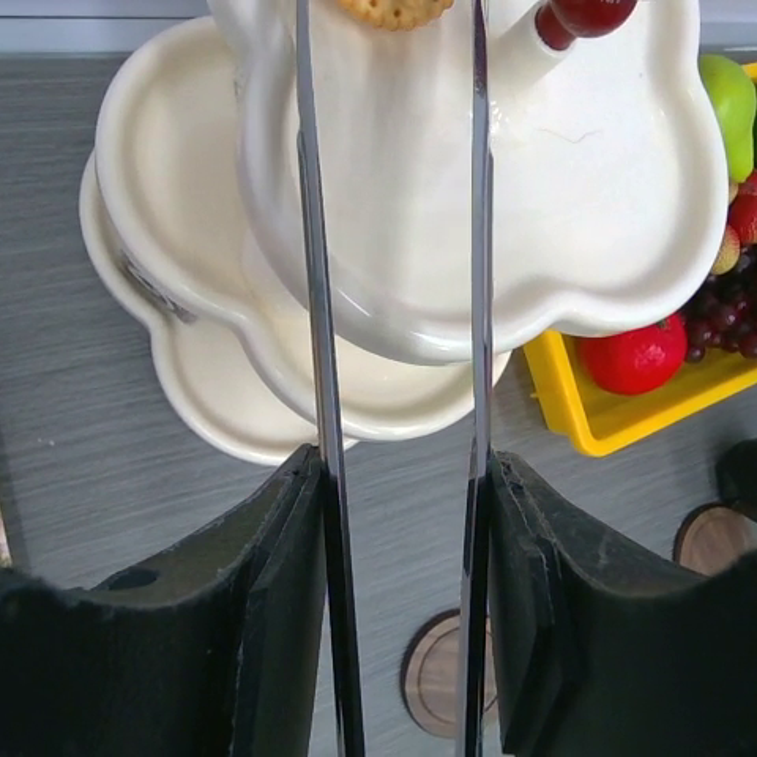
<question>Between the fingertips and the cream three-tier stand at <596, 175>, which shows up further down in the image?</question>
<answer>The fingertips.</answer>
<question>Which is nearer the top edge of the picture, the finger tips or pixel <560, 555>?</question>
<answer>The finger tips.</answer>
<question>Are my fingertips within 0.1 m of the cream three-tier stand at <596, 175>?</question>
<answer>No.</answer>
